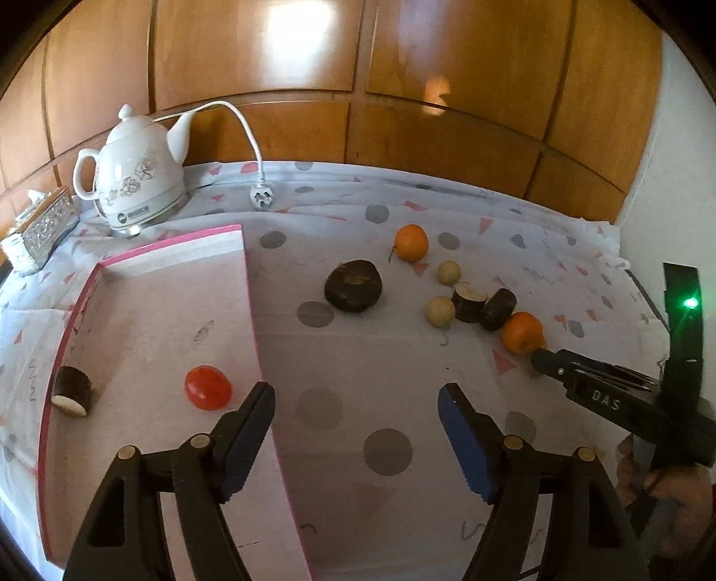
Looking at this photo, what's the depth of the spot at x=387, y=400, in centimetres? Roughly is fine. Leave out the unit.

18

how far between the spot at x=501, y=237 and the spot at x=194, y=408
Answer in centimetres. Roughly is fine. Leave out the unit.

43

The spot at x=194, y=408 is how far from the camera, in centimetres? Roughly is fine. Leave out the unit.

15

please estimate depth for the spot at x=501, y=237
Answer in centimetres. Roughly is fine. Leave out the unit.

37

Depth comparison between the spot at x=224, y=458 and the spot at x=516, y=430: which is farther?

spot at x=516, y=430

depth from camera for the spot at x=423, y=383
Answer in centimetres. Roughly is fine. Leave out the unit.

19

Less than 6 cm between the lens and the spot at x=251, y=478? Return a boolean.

False

